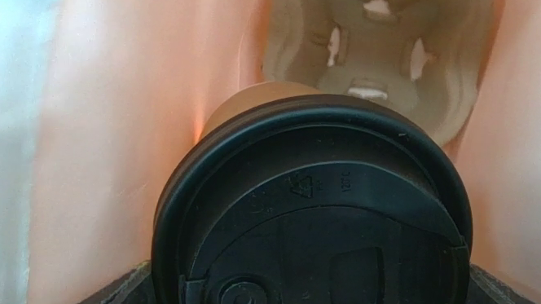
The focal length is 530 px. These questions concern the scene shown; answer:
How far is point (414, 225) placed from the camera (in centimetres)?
12.0

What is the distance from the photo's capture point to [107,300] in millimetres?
111

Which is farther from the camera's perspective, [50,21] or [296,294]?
[50,21]

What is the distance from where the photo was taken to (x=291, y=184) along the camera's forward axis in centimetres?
11.5

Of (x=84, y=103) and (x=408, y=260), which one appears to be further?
(x=84, y=103)

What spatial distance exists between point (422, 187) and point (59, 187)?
0.145 metres

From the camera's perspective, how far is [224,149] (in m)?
0.124

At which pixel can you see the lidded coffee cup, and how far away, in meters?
[313,241], 0.121 meters

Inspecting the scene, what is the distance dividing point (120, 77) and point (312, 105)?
0.101m

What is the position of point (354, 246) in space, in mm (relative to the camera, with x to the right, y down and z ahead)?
(20, 22, 122)

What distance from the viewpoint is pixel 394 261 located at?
0.124 m

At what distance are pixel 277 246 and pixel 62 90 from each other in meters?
0.119

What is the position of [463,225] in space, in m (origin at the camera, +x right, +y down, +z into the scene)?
(0.048, 0.018, 0.128)

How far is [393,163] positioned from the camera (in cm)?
11.9

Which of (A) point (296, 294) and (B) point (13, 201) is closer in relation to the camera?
(A) point (296, 294)

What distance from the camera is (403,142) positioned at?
0.126 meters

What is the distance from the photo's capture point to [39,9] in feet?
0.624

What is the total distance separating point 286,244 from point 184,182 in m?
0.028

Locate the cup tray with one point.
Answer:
(374, 22)
